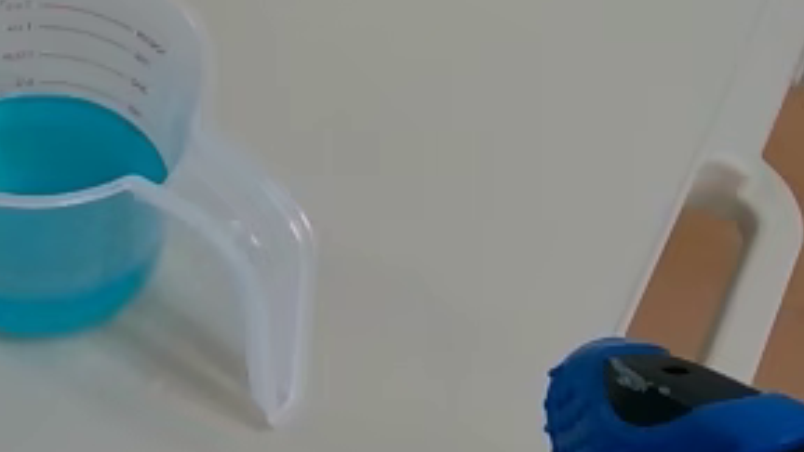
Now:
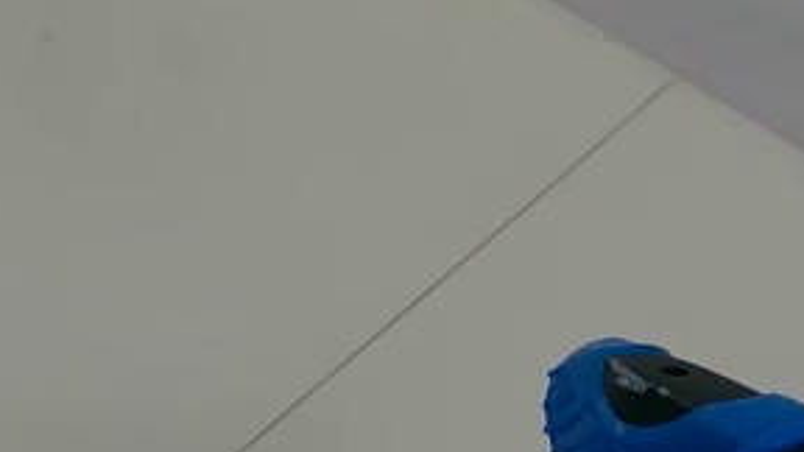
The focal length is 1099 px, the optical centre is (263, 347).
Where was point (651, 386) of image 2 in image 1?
on the gripper
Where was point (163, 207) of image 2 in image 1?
out of view
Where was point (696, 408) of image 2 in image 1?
on the gripper
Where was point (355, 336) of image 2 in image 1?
out of view
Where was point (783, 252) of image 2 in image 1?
out of view
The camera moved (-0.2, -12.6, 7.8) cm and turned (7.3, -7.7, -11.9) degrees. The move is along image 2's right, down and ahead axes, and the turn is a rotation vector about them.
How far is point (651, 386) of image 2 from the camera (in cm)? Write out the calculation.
Match in image 1: it moves with the camera, so can't triangulate
Depth ≈ 10.2 cm
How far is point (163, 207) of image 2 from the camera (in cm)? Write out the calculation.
Match in image 1: out of view, so can't triangulate
Depth ≈ 41.4 cm
